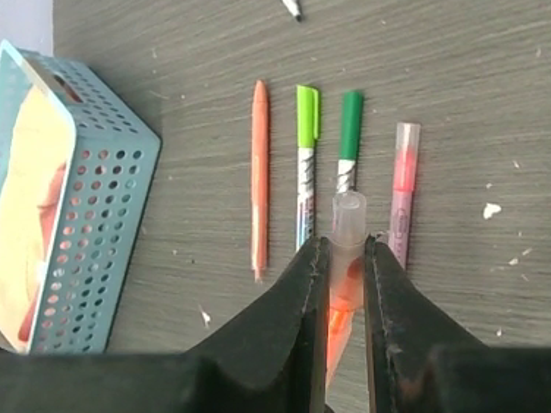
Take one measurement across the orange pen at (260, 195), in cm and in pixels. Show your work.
Physical size ≈ 14.4 cm
Opposite edges: (260, 81), (260, 280)
Size in the image = 280 - 81 = 199 px
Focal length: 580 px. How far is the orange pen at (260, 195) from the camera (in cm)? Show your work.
Depth = focal length × physical size / size in the image = 580 × 14.4 / 199 = 42.0 cm
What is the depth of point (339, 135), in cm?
36.9
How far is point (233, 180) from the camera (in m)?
0.447
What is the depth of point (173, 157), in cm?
50.7
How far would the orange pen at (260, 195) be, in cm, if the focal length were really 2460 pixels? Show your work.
Depth = focal length × physical size / size in the image = 2460 × 14.4 / 199 = 178.0 cm
